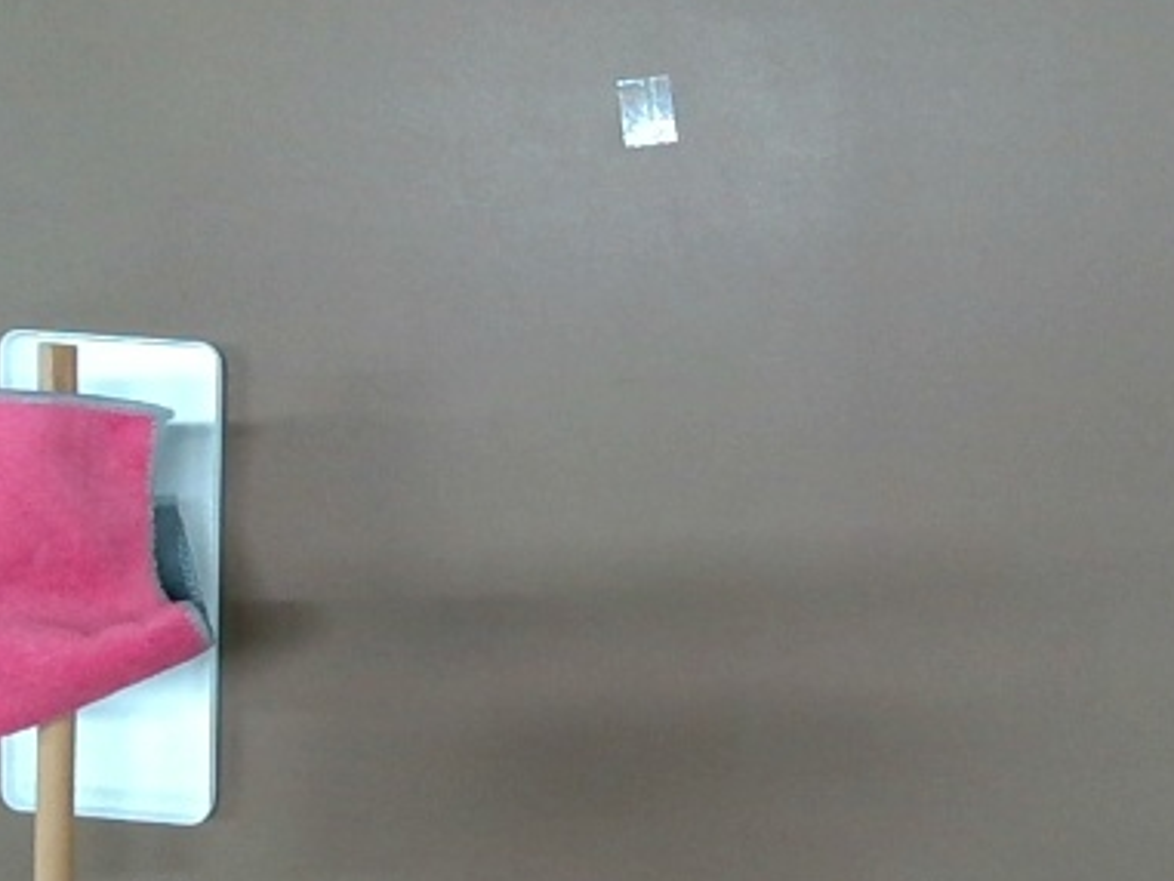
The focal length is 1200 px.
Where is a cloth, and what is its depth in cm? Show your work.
Location: (10, 605)
Edges: (18, 730), (36, 391)
Size in pixels = √((36 - 18)² + (730 - 391)²) = 339 px
Physical size ≈ 13.0 cm
Depth = focal length × physical size / size in pixels = 1200 × 13.0 / 339 = 46.0 cm
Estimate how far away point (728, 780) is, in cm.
58.8
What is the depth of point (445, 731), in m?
0.589
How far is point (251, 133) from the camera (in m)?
0.555
